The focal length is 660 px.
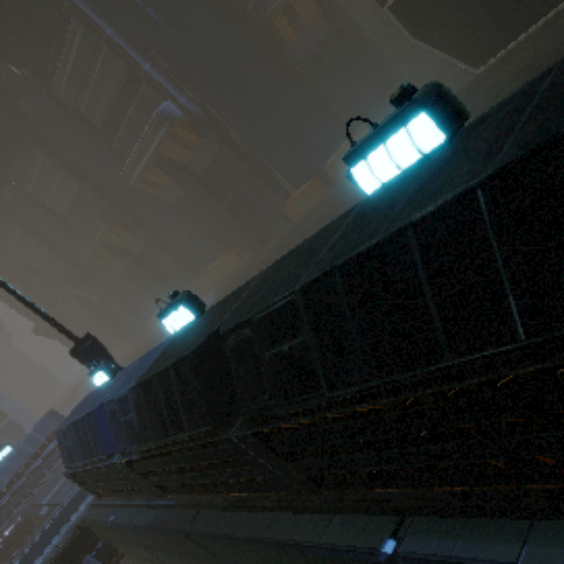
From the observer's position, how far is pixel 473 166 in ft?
12.4

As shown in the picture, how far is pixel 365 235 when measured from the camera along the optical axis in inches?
190

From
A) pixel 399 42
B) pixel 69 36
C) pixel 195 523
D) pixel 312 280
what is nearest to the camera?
pixel 312 280

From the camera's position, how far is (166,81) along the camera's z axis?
28334 millimetres

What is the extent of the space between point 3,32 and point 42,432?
17.5 metres

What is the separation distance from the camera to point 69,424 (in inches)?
617

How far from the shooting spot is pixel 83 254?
44.1m

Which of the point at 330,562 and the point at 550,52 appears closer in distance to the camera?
the point at 330,562

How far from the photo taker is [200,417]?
8.11 meters

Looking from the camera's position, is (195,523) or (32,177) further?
(32,177)

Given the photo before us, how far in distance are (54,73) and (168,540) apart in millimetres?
25890

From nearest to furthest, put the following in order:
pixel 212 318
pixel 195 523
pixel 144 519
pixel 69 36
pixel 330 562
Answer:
pixel 330 562, pixel 212 318, pixel 195 523, pixel 144 519, pixel 69 36

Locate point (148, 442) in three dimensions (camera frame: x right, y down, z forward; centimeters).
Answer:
(-187, 242, 1031)

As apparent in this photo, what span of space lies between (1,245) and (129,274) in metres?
14.5

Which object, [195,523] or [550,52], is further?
[550,52]

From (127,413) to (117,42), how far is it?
2056cm

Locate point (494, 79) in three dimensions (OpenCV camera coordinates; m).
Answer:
(5.58, -5.21, 16.77)

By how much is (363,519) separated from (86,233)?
130 feet

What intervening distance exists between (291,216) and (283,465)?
2304 cm

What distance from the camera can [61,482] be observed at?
2807 cm

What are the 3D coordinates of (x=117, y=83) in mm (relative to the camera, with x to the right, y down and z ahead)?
(-6474, -8188, 30490)

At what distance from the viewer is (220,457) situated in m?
8.35

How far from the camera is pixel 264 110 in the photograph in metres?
26.8
